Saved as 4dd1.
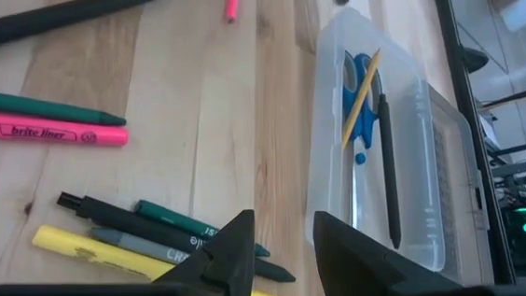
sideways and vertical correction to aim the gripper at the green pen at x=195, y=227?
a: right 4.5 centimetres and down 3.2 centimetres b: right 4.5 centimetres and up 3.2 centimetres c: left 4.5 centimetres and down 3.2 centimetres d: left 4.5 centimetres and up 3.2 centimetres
c

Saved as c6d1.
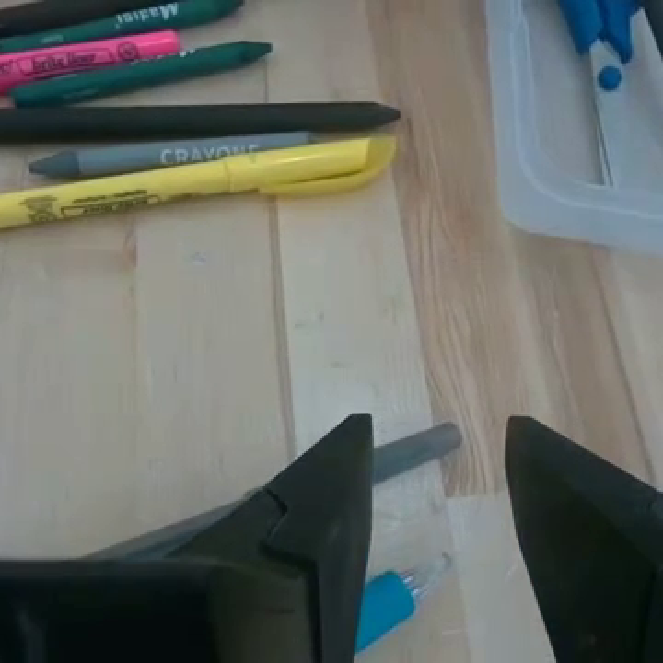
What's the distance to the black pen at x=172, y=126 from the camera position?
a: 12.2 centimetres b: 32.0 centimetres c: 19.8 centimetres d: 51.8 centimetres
c

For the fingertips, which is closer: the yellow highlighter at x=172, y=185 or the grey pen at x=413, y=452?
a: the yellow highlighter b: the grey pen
b

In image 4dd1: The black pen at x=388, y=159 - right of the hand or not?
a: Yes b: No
a

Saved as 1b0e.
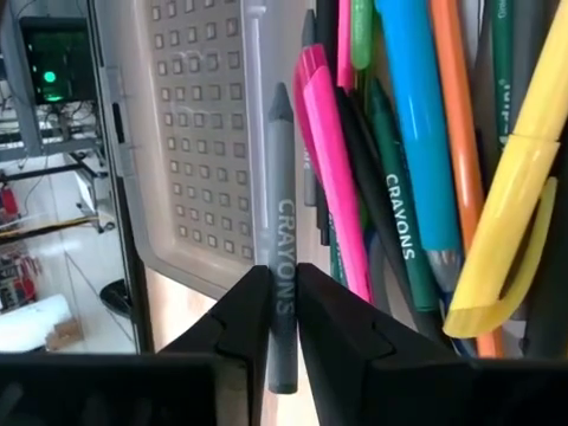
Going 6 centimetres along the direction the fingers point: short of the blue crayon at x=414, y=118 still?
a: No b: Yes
a

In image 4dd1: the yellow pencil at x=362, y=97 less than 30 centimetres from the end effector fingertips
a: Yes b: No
a

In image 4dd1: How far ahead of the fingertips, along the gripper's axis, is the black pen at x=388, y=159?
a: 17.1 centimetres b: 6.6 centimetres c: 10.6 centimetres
a

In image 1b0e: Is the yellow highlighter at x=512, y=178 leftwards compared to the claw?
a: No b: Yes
a

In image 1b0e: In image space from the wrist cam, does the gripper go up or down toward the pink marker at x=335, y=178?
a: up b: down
a

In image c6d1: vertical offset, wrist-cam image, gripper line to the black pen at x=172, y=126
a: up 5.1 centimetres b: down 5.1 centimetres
a

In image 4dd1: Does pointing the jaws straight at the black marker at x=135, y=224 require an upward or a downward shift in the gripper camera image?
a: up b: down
b

